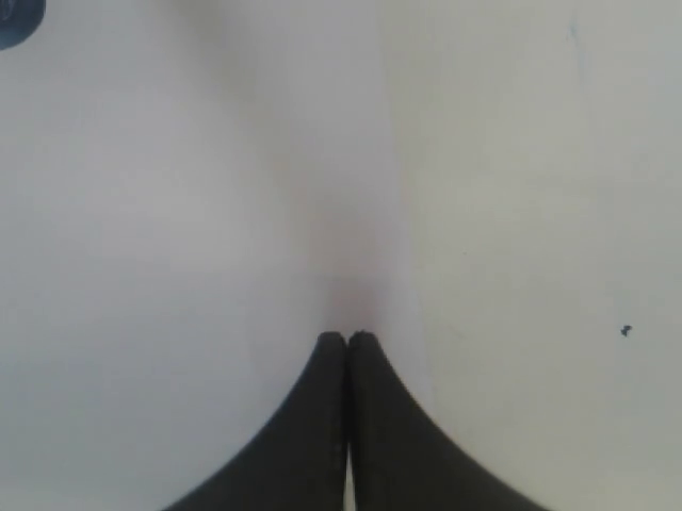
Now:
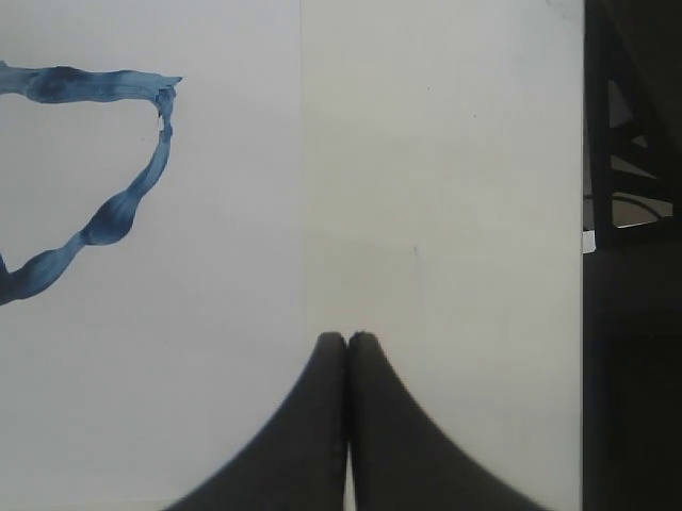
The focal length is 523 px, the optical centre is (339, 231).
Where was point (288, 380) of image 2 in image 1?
[385, 272]
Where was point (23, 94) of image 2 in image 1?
out of view
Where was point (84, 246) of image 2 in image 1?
out of view
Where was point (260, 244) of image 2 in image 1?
[299, 33]
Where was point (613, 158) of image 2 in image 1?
out of view
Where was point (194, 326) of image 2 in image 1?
[200, 192]
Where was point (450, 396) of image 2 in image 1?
[657, 271]
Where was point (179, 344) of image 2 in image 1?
[178, 227]
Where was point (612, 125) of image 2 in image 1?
out of view
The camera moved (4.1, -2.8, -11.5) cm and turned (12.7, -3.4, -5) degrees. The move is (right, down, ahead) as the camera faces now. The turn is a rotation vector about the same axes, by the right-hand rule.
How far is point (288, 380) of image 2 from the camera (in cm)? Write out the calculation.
Same point in image 1: (385, 272)
Lens distortion: small
Without the rotation = (385, 272) rotated by (-12.7, 3.4, 5) degrees = (410, 399)
Parallax in x = 410 - 288 = 122 px
Pixels from centre = 410 - 339 = 71 px
Depth = (focal length * move right - pixels from centre * move ahead) / parallax = (523 * 4.1 - 71 * (-11.5)) / 122 = (2144.3 - (-816.5)) / 122 = 2960.8 / 122 = 24.3 cm
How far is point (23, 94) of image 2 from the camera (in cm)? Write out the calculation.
Same point in image 1: out of view, so can't triangulate
Estimated depth ≈ 27.1 cm
